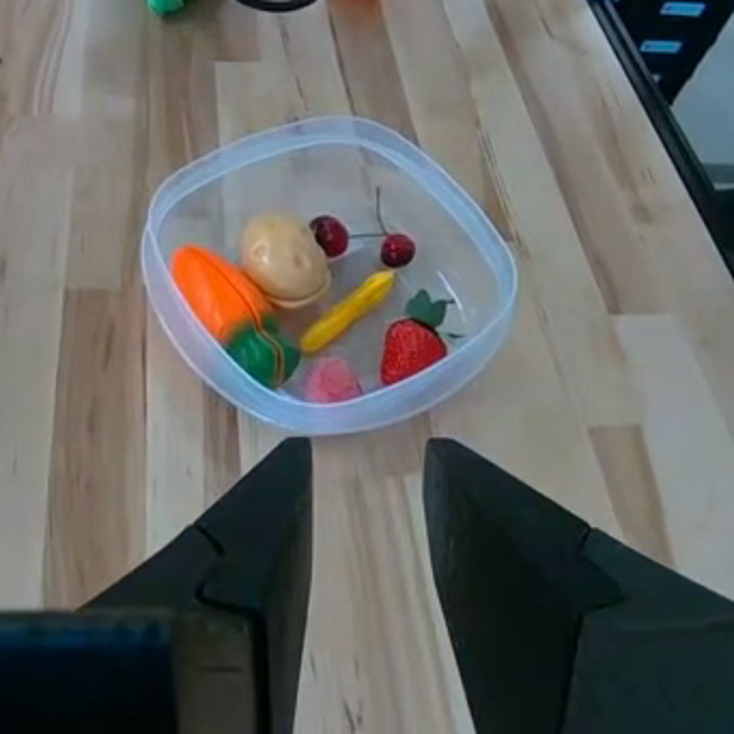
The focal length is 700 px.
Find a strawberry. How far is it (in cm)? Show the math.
Pixel: (414, 345)
Edges: (386, 336), (443, 341)
Size in pixels = √((443 − 386)² + (341 − 336)²) = 57 px
Actual size ≈ 3.0 cm
Depth = focal length × actual size ÷ size in pixels = 700 × 3.0 ÷ 57 = 36.8 cm
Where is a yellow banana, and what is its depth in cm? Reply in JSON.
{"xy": [371, 291], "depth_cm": 38.2}
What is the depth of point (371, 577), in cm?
31.6
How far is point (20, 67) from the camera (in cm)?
46.6
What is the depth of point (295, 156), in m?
0.45
